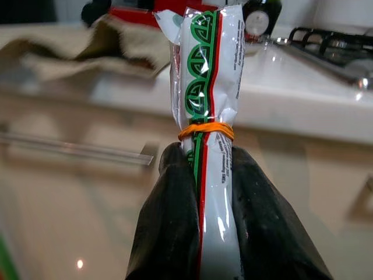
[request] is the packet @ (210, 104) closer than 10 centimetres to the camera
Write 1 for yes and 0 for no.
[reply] 1
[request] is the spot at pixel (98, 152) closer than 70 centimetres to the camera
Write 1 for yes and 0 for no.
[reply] 1
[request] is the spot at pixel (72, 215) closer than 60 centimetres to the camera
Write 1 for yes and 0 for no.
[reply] 1
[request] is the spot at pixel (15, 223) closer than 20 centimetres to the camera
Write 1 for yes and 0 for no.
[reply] 0
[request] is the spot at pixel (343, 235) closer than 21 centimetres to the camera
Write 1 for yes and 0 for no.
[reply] 0
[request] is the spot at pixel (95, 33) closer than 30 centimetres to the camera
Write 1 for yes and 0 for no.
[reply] 1
